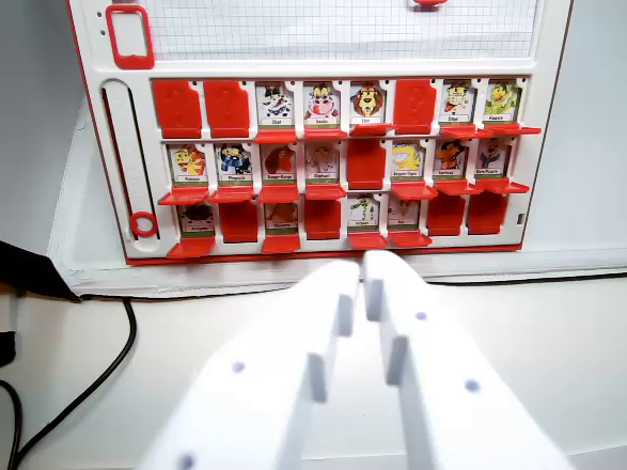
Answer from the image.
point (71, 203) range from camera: 0.316 meters
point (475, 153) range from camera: 0.276 meters
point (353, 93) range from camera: 0.256 meters
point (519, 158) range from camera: 0.277 meters
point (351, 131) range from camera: 0.256 meters
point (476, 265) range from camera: 0.306 meters
